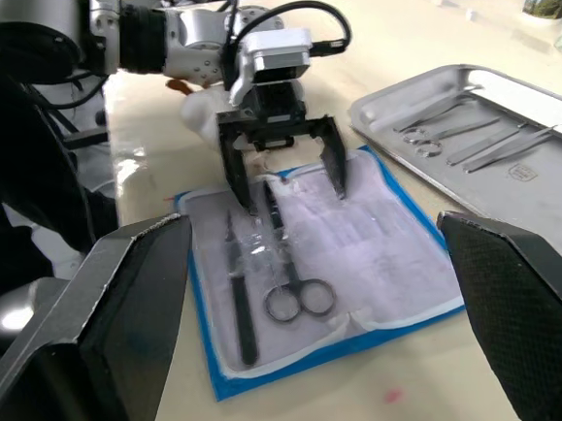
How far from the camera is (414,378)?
21.6 cm

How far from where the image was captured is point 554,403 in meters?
0.07

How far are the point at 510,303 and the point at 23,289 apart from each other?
41.7cm

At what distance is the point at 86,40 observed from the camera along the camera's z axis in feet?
0.96

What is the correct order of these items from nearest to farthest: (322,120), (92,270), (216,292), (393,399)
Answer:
1. (92,270)
2. (393,399)
3. (216,292)
4. (322,120)

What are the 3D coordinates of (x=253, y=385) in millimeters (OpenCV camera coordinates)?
(-15, 97, 212)

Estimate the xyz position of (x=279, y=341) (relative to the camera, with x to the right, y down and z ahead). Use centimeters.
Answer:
(-0.1, 7.8, 22.6)

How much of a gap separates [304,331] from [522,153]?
0.29 m

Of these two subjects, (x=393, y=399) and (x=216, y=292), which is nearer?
(x=393, y=399)

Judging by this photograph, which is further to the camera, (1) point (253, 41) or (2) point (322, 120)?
(2) point (322, 120)

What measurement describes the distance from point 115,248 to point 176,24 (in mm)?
312

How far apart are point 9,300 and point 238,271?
249mm

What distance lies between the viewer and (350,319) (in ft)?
0.77

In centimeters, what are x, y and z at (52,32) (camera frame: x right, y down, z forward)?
(-16.2, -12.6, 25.9)

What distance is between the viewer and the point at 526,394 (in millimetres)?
71

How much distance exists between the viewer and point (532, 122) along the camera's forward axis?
40.6cm

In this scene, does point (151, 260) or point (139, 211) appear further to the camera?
point (139, 211)

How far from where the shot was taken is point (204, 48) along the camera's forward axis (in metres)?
0.33

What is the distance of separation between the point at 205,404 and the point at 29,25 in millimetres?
272

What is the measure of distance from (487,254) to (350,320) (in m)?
0.17

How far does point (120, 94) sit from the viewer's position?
0.47 meters

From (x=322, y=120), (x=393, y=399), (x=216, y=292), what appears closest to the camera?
(x=393, y=399)

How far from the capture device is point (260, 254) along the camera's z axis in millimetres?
272
